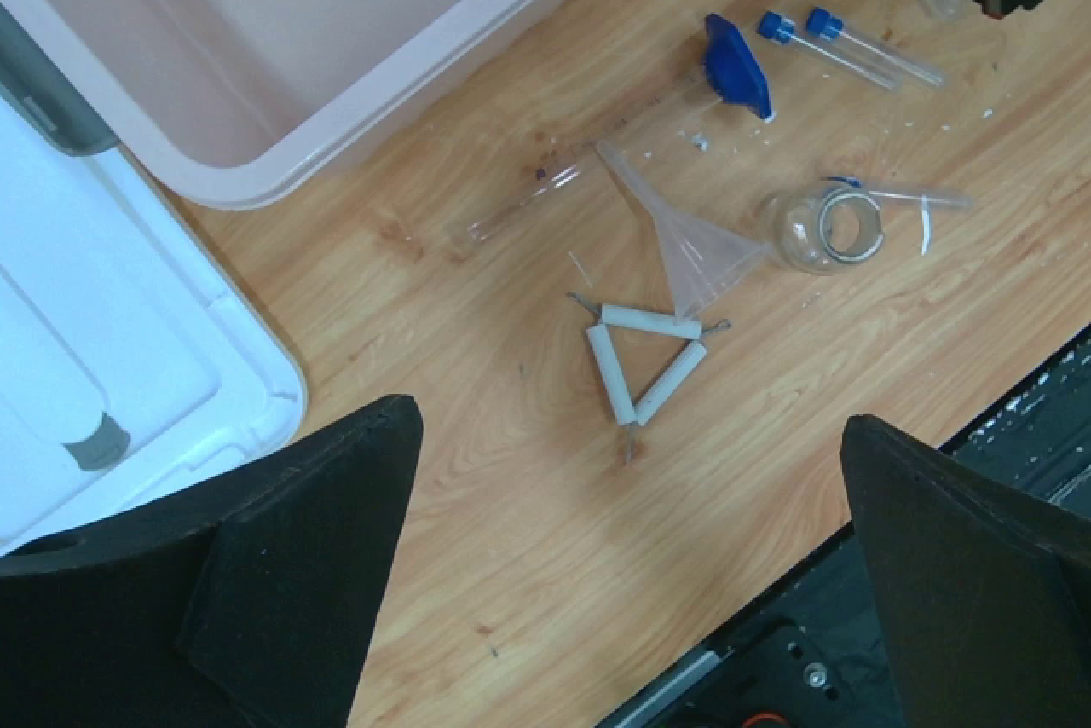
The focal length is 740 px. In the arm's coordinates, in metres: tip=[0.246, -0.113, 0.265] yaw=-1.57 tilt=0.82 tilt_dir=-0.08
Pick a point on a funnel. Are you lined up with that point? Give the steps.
Funnel: pixel (687, 242)
Going straight down, the gripper lands at: (589, 336)
Gap right in the image ≈ 0.050 m
Gap up in the image ≈ 0.050 m
Image right, in the arm's axes = (cos(yaw), sin(yaw)) = (cos(-1.57), sin(-1.57)) = (0.001, -1.000)
Image up, in the arm's axes = (-sin(yaw), cos(yaw)) = (1.000, 0.001)
Move = gap right * image right + gap up * image up = 0.050 * (0.001, -1.000) + 0.050 * (1.000, 0.001) = (0.050, -0.050) m
Target = tip + move = (0.246, -0.113) + (0.050, -0.050) = (0.296, -0.163) m
Length of the move = sqrt(0.050^2 + (-0.050)^2) = 0.071 m
Lined up (within 0.02 m)? 0.071 >= 0.02, so no
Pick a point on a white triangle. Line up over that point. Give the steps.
White triangle: pixel (645, 362)
Going straight down, the gripper lands at: (589, 336)
Gap right in the image ≈ 0.031 m
Gap up in the image ≈ -0.015 m
Image right, in the arm's axes = (cos(yaw), sin(yaw)) = (cos(-1.57), sin(-1.57)) = (0.001, -1.000)
Image up, in the arm's axes = (-sin(yaw), cos(yaw)) = (1.000, 0.001)
Move = gap right * image right + gap up * image up = 0.031 * (0.001, -1.000) + (-0.015) * (1.000, 0.001) = (-0.015, -0.031) m
Target = tip + move = (0.246, -0.113) + (-0.015, -0.031) = (0.231, -0.144) m
Length of the move = sqrt((-0.015)^2 + (-0.031)^2) = 0.034 m
Lined up already (within 0.02 m)? 0.034 >= 0.02, so no
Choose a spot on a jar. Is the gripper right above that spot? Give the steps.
Jar: pixel (824, 229)
Going straight down, the gripper lands at: (589, 336)
Gap right in the image ≈ 0.102 m
Gap up in the image ≈ 0.054 m
Image right, in the arm's axes = (cos(yaw), sin(yaw)) = (cos(-1.57), sin(-1.57)) = (0.001, -1.000)
Image up, in the arm's axes = (-sin(yaw), cos(yaw)) = (1.000, 0.001)
Move = gap right * image right + gap up * image up = 0.102 * (0.001, -1.000) + 0.054 * (1.000, 0.001) = (0.054, -0.102) m
Target = tip + move = (0.246, -0.113) + (0.054, -0.102) = (0.300, -0.215) m
Length of the move = sqrt(0.054^2 + (-0.102)^2) = 0.115 m
Lined up (within 0.02 m)? 0.115 >= 0.02, so no
